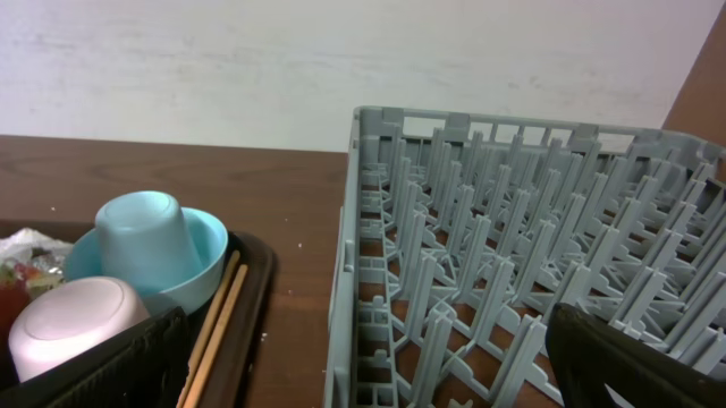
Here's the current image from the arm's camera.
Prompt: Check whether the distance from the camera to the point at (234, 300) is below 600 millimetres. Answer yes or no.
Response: Yes

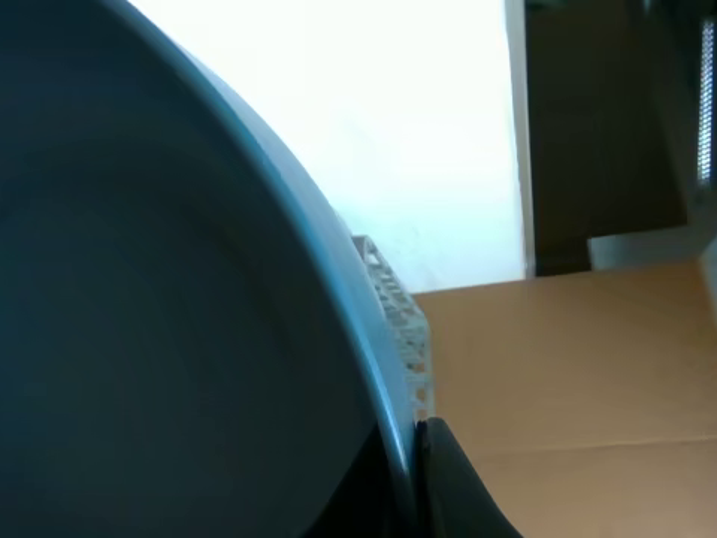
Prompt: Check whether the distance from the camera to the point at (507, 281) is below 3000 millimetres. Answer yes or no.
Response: Yes

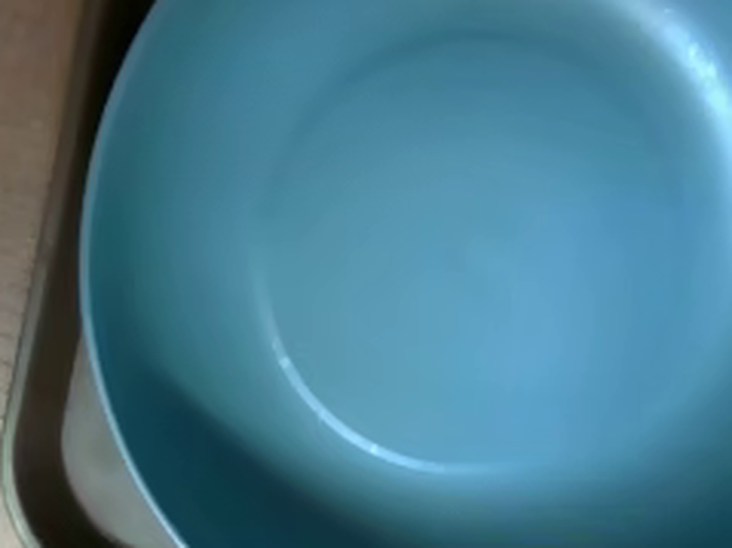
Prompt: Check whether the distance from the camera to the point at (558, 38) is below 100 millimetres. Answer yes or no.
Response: No

